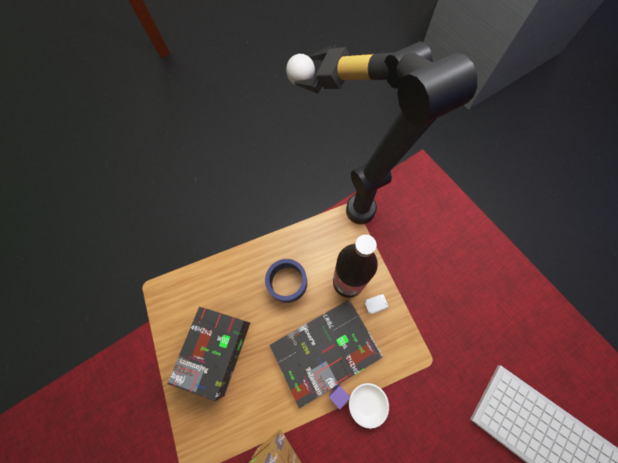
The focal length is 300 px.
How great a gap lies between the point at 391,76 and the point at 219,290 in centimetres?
59.4

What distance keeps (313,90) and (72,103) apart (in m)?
1.896

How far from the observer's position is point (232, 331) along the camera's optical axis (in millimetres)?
644

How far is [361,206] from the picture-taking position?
72.0 centimetres

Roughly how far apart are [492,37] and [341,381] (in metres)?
1.607

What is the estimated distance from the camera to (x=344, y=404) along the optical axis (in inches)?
24.48

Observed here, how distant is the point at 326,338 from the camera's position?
0.682m

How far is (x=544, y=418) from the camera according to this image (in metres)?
0.614

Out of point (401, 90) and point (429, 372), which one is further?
point (429, 372)

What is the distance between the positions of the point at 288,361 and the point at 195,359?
0.636ft

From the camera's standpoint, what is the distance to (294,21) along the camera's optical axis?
200.8 centimetres

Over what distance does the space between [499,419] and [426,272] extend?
0.325 m

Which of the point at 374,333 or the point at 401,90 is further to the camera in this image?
the point at 374,333

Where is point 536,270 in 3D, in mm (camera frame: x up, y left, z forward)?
(-95, -549, 733)

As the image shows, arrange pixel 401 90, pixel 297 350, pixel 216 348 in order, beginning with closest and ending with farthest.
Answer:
pixel 401 90
pixel 216 348
pixel 297 350

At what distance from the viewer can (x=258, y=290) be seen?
0.738 m

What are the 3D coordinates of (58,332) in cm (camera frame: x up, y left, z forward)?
(-45.4, 112.6, 137.3)

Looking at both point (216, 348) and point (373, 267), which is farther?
point (216, 348)

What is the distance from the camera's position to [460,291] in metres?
0.722

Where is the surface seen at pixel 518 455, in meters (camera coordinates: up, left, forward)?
(-0.442, -0.412, 0.598)

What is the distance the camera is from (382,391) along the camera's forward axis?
2.091 ft

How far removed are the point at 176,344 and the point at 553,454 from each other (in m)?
0.809

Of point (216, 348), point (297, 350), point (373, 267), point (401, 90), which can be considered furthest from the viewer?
point (297, 350)
